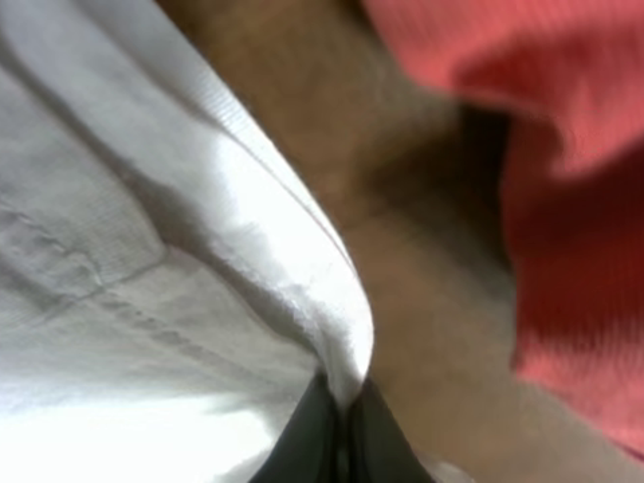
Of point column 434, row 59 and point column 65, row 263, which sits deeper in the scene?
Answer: Point column 65, row 263
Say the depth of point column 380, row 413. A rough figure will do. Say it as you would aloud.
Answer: Seven centimetres
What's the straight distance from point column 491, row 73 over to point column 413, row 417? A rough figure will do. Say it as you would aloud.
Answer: Nine centimetres
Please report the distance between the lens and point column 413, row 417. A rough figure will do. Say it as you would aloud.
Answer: Eleven centimetres
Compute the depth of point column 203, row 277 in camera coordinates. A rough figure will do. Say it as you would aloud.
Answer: Seven centimetres
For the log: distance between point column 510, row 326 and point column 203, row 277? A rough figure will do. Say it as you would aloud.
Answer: Six centimetres
